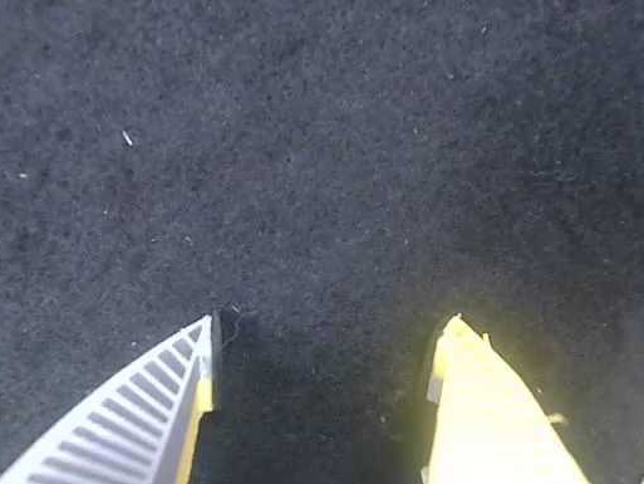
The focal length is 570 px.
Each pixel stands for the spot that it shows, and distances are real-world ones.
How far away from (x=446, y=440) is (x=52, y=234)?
8.9 centimetres

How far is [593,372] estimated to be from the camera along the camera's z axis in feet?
0.453

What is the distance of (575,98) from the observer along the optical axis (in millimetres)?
132

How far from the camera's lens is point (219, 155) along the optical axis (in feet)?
0.399

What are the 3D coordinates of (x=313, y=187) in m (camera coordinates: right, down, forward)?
(-0.002, -0.012, 0.125)

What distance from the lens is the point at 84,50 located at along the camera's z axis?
0.116 metres

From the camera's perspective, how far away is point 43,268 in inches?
4.68

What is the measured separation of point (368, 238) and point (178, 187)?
1.70 inches

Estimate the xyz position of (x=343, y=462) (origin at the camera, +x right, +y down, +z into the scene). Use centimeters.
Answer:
(0.5, 5.2, 13.2)

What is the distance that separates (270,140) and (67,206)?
0.150ft

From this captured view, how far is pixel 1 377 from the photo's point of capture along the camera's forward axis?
12.0 centimetres

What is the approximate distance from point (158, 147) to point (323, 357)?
0.059m

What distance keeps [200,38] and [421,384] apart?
0.297 feet

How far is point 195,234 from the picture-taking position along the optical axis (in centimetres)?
12.3

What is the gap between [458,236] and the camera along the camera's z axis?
0.131 meters

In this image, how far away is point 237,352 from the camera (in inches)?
4.98

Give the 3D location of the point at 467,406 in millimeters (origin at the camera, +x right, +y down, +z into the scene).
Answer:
(24, 28, 96)

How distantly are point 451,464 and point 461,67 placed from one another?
8.4cm
